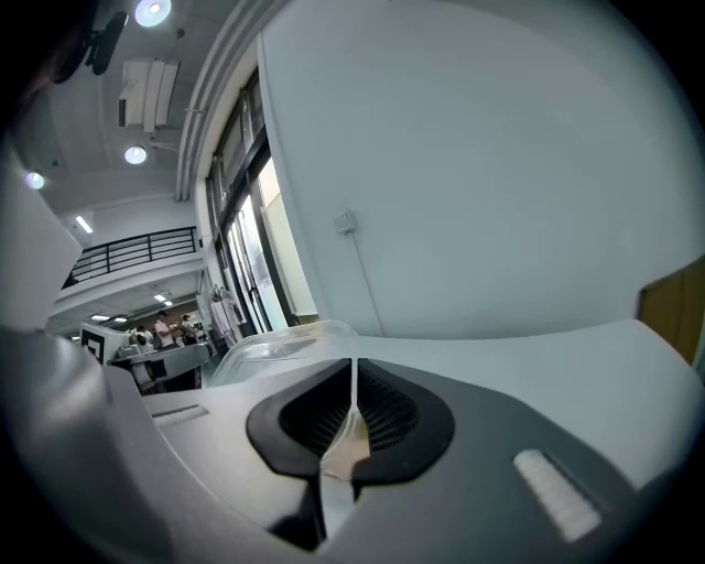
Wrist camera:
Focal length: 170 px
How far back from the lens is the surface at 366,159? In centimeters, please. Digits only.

57.7

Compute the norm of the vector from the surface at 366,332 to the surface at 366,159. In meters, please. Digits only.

0.765

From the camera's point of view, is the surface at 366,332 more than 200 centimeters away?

no

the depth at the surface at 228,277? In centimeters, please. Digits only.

328.3

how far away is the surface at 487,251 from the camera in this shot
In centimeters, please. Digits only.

41.9

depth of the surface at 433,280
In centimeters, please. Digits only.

54.2

